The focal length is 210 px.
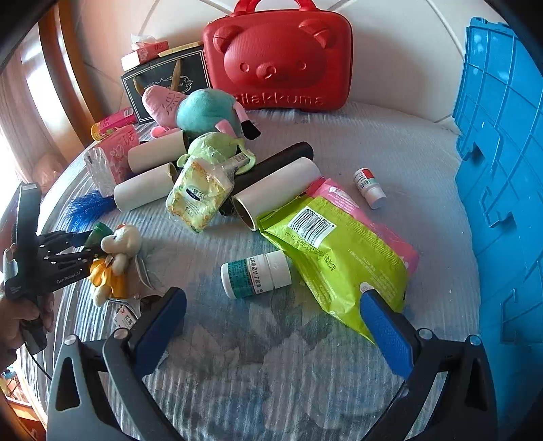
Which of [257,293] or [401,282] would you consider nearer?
[401,282]

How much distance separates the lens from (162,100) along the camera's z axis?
0.265m

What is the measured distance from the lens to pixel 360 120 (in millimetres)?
381

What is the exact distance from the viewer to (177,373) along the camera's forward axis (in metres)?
0.154

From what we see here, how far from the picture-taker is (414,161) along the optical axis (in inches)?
11.71

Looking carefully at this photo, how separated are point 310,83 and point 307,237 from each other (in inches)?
12.85

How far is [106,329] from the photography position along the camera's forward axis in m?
0.176

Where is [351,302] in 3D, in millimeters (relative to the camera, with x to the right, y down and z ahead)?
(62, 56, 147)

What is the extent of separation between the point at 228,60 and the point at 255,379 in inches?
19.42

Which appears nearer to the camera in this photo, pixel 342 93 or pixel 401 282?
pixel 401 282

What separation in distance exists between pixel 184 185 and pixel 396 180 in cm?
29.5

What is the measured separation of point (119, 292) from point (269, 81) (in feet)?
1.380

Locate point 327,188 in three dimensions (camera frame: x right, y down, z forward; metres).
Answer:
(0.058, -0.042, 0.206)

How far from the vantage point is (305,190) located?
22.7 cm

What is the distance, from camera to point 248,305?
19.3 cm

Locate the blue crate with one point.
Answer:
[502, 170]

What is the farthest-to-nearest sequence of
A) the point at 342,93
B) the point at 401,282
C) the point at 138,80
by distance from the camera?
the point at 138,80, the point at 342,93, the point at 401,282

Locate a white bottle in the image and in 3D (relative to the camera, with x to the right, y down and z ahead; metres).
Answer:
(256,275), at (-0.012, 0.038, 0.176)

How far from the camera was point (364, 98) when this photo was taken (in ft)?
1.461
